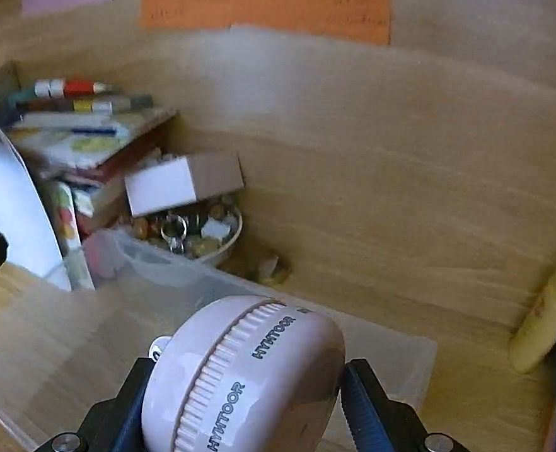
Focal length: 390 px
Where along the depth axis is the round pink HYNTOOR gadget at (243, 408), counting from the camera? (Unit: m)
0.07 metres
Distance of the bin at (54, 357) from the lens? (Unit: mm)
268 millimetres
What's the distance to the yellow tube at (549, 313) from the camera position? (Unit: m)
0.23 metres
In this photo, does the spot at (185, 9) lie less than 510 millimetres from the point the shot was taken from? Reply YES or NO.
YES
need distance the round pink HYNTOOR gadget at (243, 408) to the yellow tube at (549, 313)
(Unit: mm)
264 millimetres
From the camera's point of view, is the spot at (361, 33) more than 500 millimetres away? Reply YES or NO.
NO
